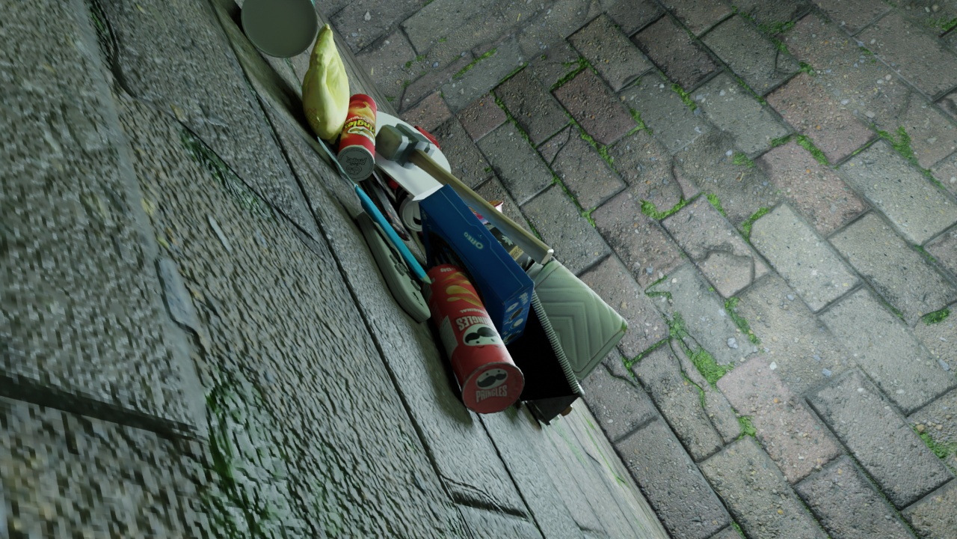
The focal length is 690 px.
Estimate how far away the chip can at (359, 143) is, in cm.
101.9
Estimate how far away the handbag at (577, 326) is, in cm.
123.6
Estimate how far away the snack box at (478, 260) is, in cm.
103.5
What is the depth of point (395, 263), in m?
0.823
